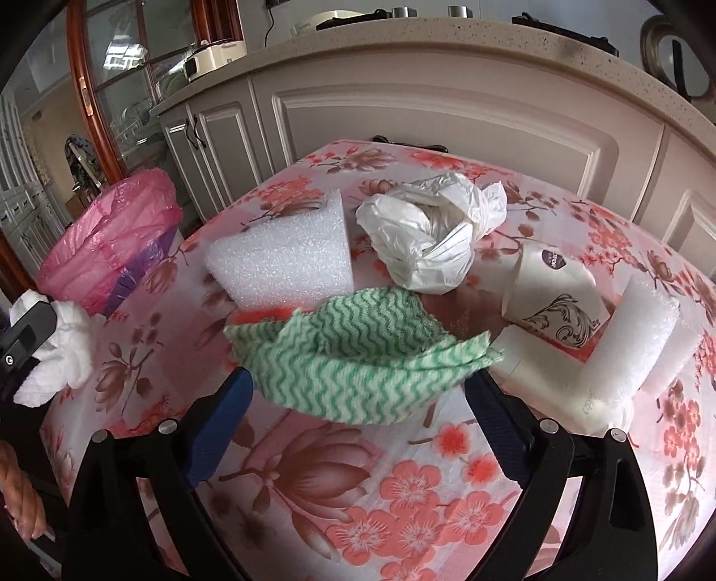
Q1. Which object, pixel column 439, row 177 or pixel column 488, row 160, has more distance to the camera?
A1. Pixel column 488, row 160, it's more distant.

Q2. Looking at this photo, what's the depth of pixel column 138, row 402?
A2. Somewhere near 5.6 inches.

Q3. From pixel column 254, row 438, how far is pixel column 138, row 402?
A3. My estimate is 4.2 inches.

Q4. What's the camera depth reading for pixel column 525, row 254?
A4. Close to 4.9 inches.

